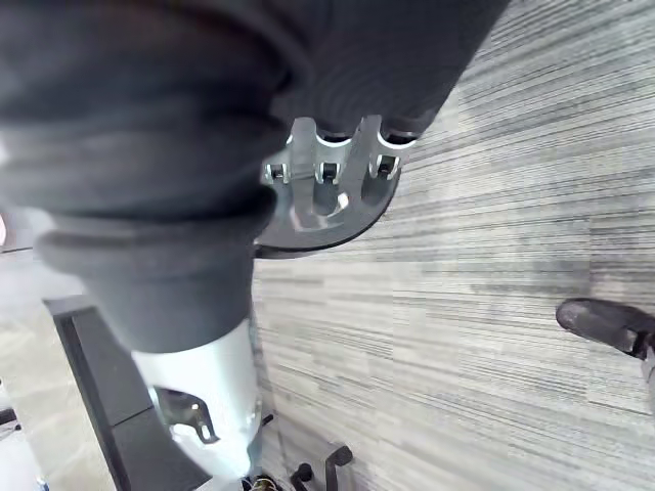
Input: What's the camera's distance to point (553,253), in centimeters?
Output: 53.2cm
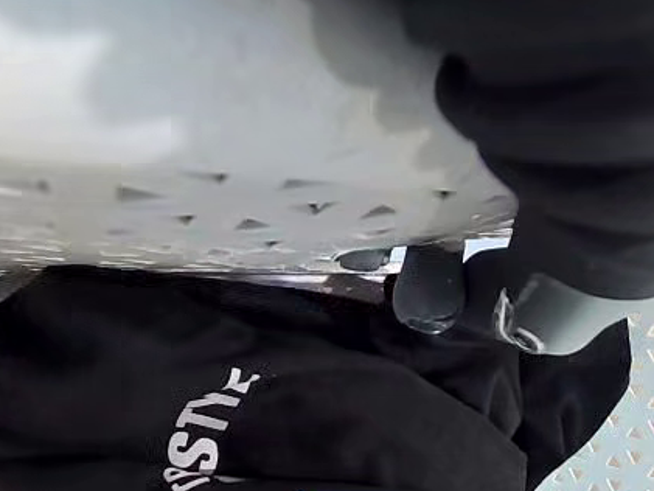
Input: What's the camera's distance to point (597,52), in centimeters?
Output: 4.4cm
